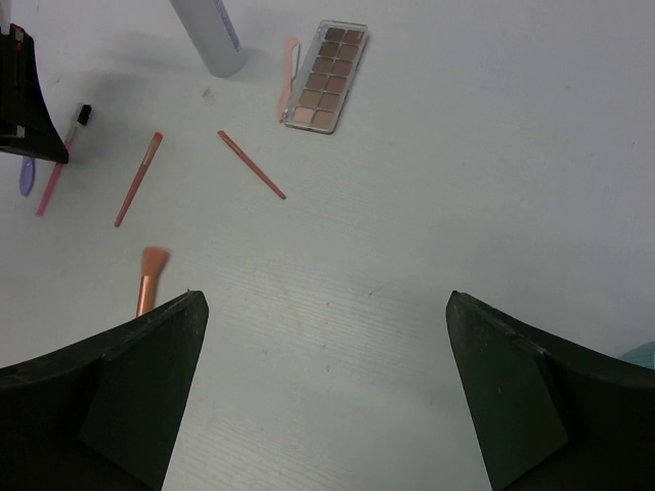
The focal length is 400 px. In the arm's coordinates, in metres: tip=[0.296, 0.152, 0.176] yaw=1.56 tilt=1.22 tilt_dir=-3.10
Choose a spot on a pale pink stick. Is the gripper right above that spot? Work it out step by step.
Pale pink stick: pixel (290, 77)
Spot straight below the gripper: (357, 350)
Gap right in the image ≈ -0.061 m
Gap up in the image ≈ 0.272 m
Image right, in the arm's axes = (cos(yaw), sin(yaw)) = (cos(1.56), sin(1.56)) = (0.011, 1.000)
Image up, in the arm's axes = (-sin(yaw), cos(yaw)) = (-1.000, 0.011)
Move = gap right × image right + gap up × image up = -0.061 × (0.011, 1.000) + 0.272 × (-1.000, 0.011) = (-0.273, -0.058) m
New position = tip + move = (0.296, 0.152) + (-0.273, -0.058) = (0.023, 0.094) m
Distance to move = √((-0.273)² + (-0.058)²) = 0.279 m
Lined up (within 0.02 m)? 0.279 ≥ 0.02, so no
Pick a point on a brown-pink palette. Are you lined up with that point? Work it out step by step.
Brown-pink palette: pixel (328, 75)
Spot straight below the gripper: (357, 350)
Gap right in the image ≈ -0.022 m
Gap up in the image ≈ 0.268 m
Image right, in the arm's axes = (cos(yaw), sin(yaw)) = (cos(1.56), sin(1.56)) = (0.011, 1.000)
Image up, in the arm's axes = (-sin(yaw), cos(yaw)) = (-1.000, 0.011)
Move = gap right × image right + gap up × image up = -0.022 × (0.011, 1.000) + 0.268 × (-1.000, 0.011) = (-0.268, -0.019) m
New position = tip + move = (0.296, 0.152) + (-0.268, -0.019) = (0.028, 0.133) m
Distance to move = √((-0.268)² + (-0.019)²) = 0.269 m
Lined up (within 0.02 m)? 0.269 ≥ 0.02, so no
